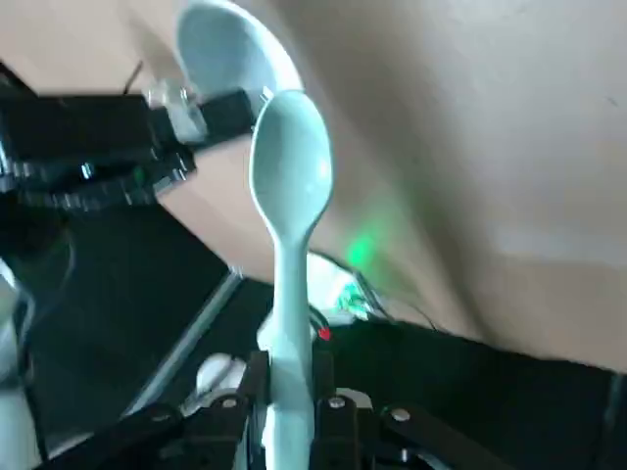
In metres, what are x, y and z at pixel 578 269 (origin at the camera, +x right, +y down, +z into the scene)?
(0.331, 0.042, 0.473)

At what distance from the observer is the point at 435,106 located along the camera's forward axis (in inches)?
15.44

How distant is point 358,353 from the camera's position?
930 millimetres

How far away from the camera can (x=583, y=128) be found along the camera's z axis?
1.079 feet

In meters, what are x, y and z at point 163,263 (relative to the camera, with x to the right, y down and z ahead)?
(-0.537, 0.096, 1.341)

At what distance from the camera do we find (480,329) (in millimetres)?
756

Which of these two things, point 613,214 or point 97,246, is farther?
point 97,246

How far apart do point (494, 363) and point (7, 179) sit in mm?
829

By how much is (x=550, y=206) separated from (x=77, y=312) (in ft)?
4.384

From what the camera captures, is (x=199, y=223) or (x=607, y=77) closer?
(x=607, y=77)

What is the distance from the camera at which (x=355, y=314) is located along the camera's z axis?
3.068 feet

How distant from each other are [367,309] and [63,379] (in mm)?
1040

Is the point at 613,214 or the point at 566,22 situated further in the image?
the point at 613,214

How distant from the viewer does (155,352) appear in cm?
136.6

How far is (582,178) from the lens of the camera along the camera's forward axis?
0.369 metres

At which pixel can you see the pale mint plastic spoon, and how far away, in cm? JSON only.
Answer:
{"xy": [290, 196], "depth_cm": 17.2}

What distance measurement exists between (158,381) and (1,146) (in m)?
1.291

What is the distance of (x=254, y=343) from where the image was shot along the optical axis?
127.4 cm
